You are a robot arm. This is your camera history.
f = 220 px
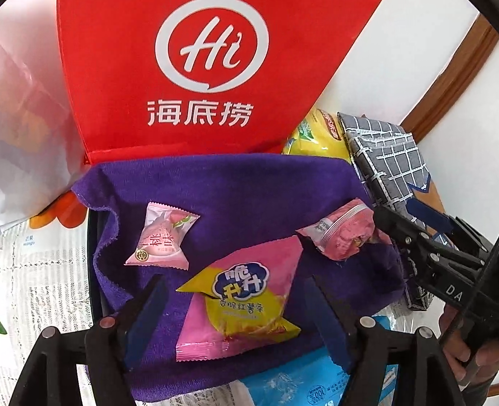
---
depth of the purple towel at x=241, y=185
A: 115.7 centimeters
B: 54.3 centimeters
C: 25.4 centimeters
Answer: C
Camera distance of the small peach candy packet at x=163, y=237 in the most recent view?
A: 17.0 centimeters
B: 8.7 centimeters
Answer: A
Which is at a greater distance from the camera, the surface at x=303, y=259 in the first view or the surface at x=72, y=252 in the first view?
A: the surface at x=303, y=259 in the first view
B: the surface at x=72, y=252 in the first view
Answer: A
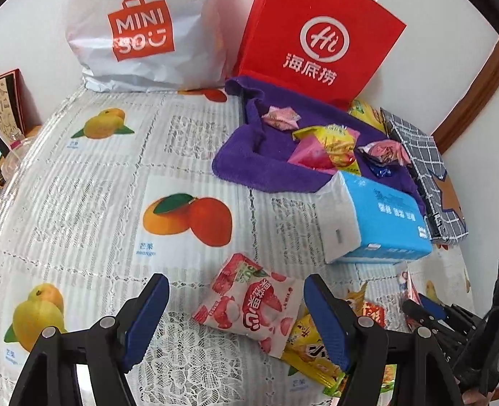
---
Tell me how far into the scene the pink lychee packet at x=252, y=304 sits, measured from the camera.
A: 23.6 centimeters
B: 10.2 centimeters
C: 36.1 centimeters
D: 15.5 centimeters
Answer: D
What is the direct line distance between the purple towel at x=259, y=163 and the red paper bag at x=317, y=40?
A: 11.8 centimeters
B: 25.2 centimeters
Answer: B
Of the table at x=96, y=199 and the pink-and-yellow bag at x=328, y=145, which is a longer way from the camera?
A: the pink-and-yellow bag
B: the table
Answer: A
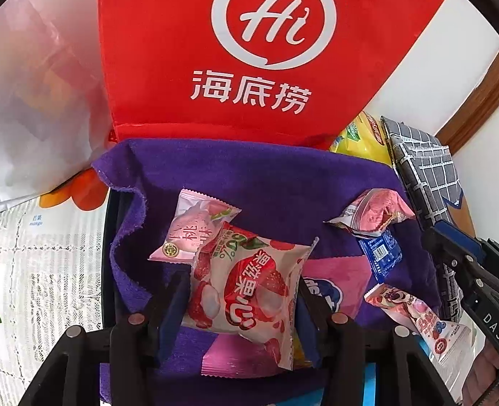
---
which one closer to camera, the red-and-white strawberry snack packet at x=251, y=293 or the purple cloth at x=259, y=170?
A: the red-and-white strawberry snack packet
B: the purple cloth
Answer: A
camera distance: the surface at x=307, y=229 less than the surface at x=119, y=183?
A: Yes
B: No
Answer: B
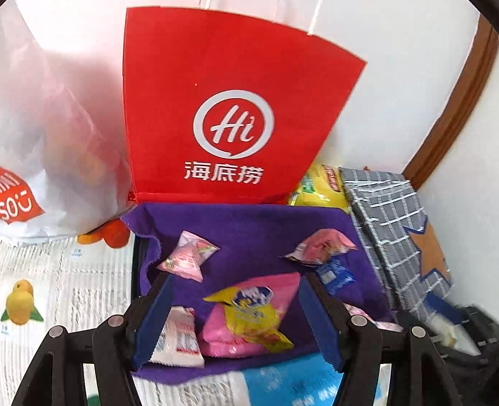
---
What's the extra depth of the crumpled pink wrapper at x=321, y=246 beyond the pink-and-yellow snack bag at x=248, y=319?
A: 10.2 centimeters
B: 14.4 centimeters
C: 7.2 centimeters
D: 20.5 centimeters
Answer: A
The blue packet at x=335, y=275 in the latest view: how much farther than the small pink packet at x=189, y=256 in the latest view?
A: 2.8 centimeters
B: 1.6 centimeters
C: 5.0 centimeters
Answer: C
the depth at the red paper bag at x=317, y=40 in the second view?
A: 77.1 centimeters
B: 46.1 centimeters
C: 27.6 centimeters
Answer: C
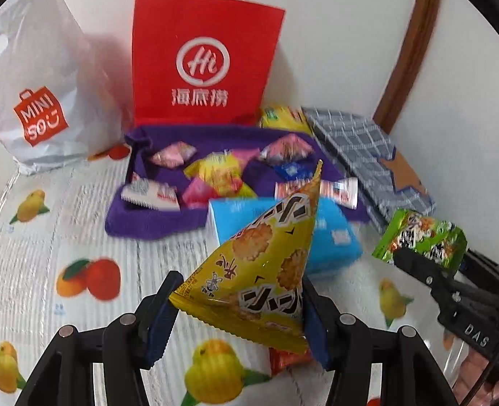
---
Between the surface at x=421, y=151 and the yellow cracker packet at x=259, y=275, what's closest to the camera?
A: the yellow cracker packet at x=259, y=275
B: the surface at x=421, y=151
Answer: A
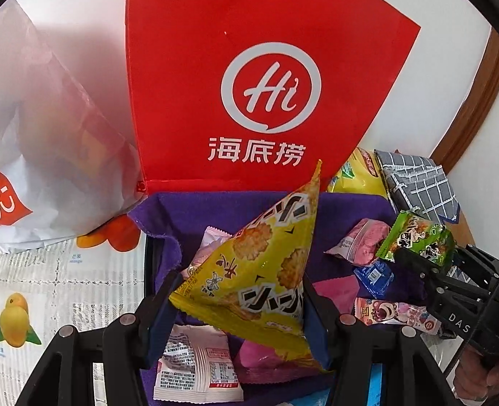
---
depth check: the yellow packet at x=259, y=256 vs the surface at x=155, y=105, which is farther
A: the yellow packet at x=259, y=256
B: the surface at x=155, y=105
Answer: B
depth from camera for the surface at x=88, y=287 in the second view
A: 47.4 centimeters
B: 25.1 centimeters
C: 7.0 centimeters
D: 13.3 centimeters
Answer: D
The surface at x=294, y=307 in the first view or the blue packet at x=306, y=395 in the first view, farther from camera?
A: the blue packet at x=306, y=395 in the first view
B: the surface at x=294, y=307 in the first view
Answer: B
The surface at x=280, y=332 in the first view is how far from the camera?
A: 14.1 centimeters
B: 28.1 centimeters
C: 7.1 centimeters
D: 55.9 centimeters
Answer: A
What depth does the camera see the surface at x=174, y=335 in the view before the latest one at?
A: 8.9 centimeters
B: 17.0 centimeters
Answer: B
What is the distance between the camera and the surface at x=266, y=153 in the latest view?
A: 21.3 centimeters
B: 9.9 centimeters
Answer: A
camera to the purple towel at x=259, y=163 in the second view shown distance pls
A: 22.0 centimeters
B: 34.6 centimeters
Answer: A
